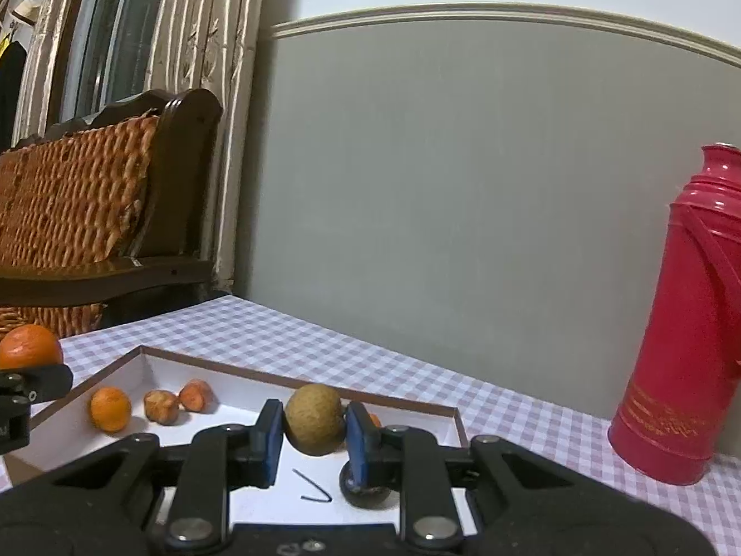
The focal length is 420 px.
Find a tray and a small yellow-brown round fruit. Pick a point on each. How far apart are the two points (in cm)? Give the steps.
Tray: at (63, 435), depth: about 28.3 cm
Small yellow-brown round fruit: at (313, 412), depth: about 13.3 cm
Difference across the image: about 21.7 cm
Depth difference = 28.3 - 13.3 = 15.0 cm
Straight-line distance = sqrt(difference across the image^2 + depth difference^2) = sqrt(21.7^2 + 15.0^2) = 26.4 cm
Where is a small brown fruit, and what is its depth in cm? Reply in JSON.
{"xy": [162, 405], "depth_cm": 35.0}
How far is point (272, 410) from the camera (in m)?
0.128
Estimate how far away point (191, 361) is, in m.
0.401
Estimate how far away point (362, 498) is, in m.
0.283
